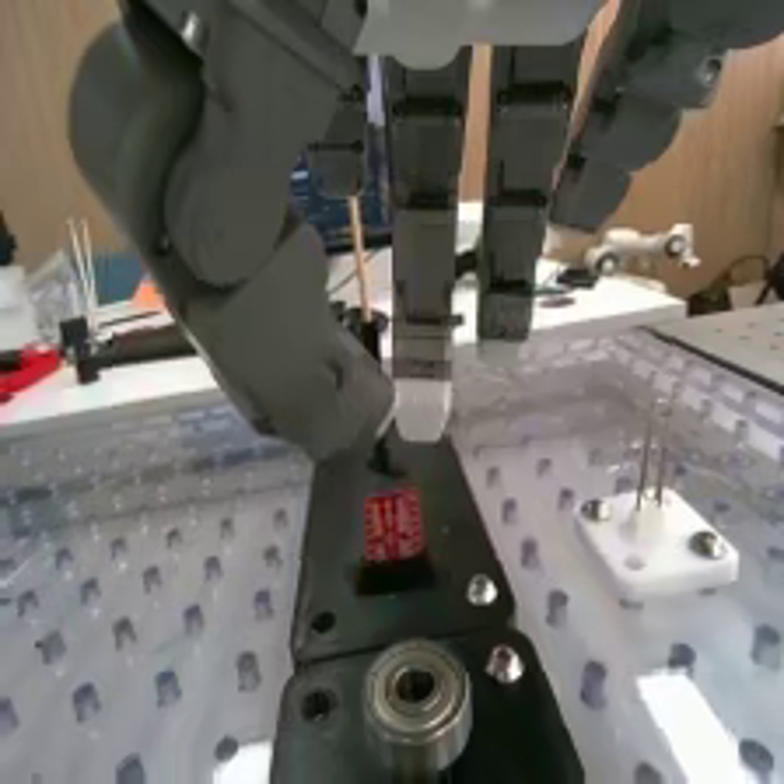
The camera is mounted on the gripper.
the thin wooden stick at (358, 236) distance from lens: 28 centimeters
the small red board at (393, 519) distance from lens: 16 centimeters
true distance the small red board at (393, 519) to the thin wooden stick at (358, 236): 15 centimeters
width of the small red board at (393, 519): 2 centimeters
